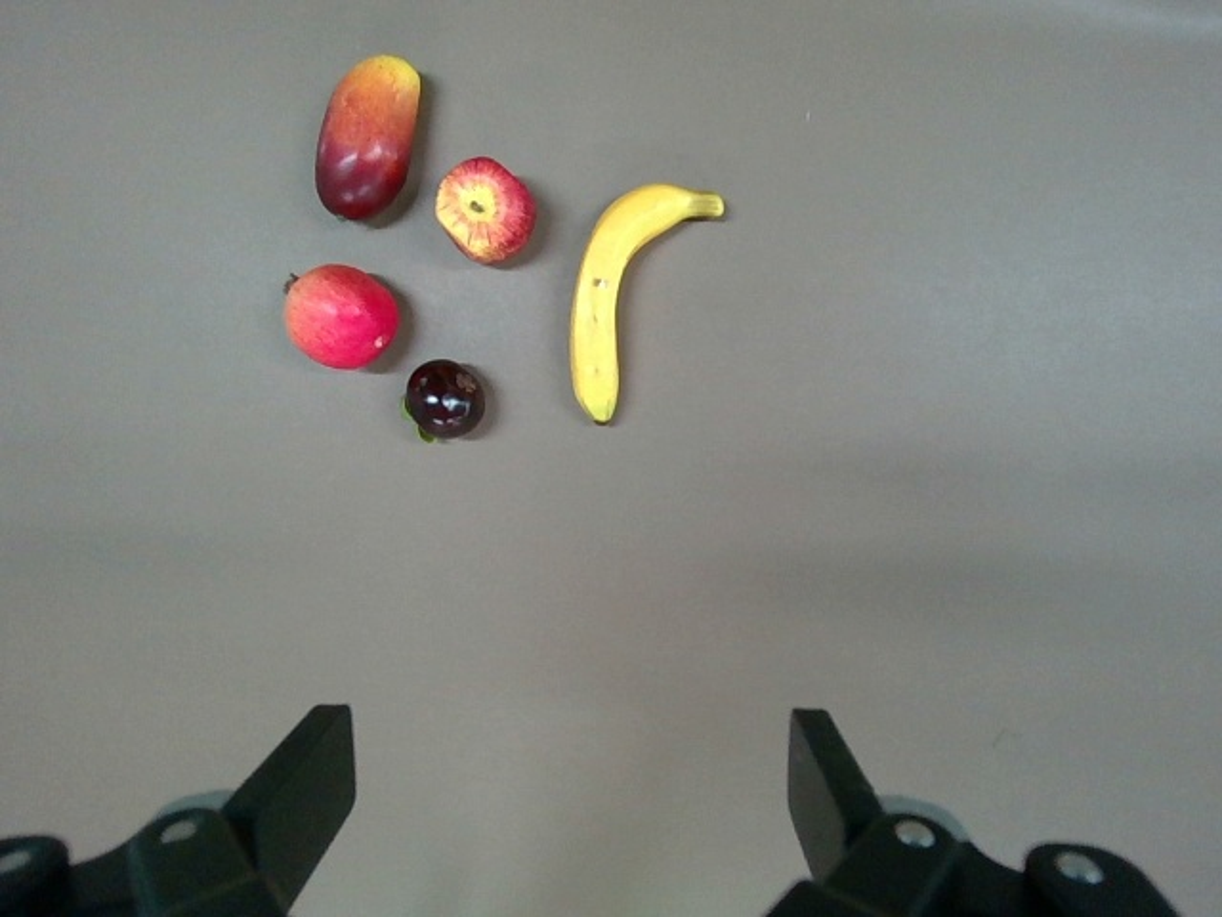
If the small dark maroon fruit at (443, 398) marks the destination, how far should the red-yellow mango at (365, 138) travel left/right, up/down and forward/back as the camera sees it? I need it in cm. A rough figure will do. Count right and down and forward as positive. (5, 18, 3)
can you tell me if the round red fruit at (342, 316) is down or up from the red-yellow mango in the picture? down
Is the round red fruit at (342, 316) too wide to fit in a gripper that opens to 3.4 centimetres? yes
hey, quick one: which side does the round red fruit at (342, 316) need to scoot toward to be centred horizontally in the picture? right
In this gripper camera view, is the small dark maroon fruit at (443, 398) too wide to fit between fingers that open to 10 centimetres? no
